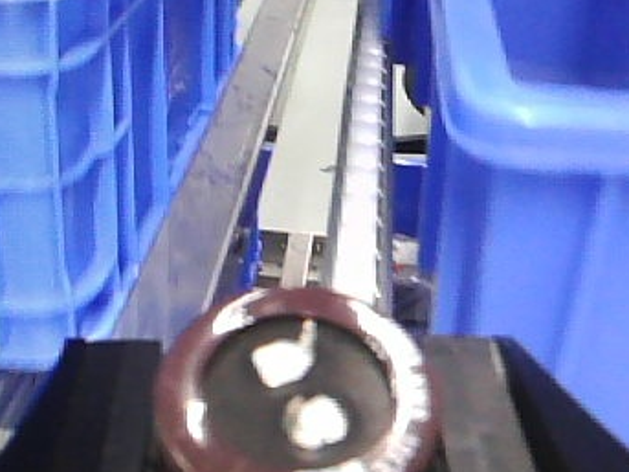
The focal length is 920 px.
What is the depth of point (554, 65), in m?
0.716
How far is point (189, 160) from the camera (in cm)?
53.2
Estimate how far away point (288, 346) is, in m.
0.097
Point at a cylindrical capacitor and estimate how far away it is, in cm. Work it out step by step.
Pixel: (297, 430)
Endpoints: (164, 458), (428, 458)
Size in pixels = 428 − 164 = 264 px
Real size ≈ 2.5 cm
Depth = focal length × real size / size in pixels = 920 × 2.5 / 264 = 8.7 cm
